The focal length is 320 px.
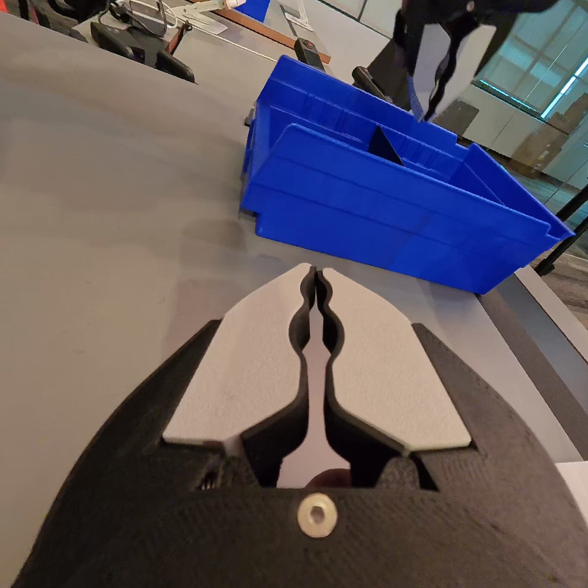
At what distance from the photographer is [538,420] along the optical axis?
0.813 feet

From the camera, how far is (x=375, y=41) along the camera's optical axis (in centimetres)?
423.0

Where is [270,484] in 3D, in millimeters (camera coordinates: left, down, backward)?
(10, 90, -156)

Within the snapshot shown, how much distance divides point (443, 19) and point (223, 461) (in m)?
0.350

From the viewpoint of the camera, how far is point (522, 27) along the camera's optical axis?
4166mm

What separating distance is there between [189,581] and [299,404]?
0.112 ft

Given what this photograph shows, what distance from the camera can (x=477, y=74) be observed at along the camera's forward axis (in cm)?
29.2

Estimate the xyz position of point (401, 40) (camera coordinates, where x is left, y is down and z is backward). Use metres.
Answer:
(-0.100, -0.232, -0.286)

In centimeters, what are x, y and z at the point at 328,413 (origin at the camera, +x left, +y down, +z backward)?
(-0.8, 2.7, -7.4)

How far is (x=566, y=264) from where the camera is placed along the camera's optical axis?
2.930m

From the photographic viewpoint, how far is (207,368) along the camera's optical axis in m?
0.082

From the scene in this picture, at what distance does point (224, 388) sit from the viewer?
3.03 inches

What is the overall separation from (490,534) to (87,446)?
6.19 inches

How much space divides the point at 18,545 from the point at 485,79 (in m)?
6.278

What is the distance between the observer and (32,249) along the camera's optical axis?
0.664 ft

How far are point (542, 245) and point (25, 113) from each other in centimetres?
47.2

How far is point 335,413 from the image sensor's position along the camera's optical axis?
0.233 feet

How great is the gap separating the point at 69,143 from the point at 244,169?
0.473 feet
